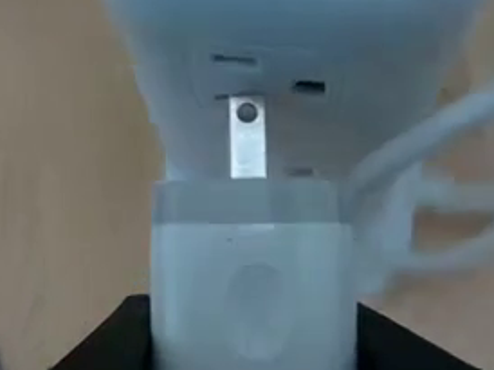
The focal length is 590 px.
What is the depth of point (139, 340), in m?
0.086
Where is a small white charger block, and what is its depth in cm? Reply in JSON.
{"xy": [255, 291], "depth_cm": 8.5}
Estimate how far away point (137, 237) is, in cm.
23.1
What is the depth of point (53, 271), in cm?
23.2
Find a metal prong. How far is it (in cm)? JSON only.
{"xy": [246, 107], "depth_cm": 9.7}
